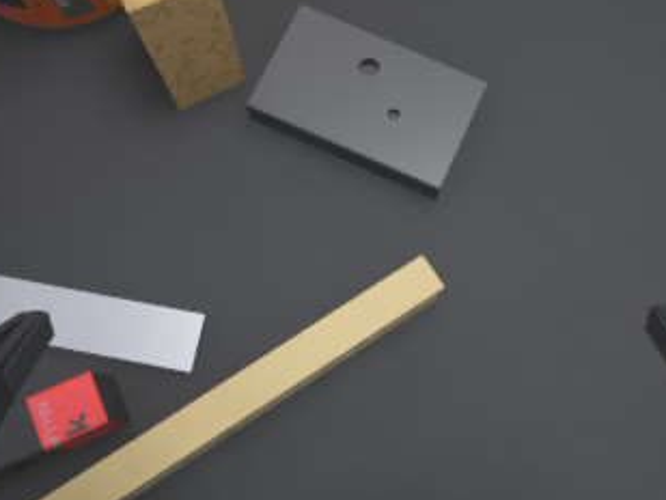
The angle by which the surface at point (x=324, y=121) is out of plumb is 89 degrees.
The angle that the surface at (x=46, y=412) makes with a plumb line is 90 degrees.
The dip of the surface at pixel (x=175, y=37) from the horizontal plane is 90 degrees.
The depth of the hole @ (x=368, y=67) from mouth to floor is 0.4 centimetres.
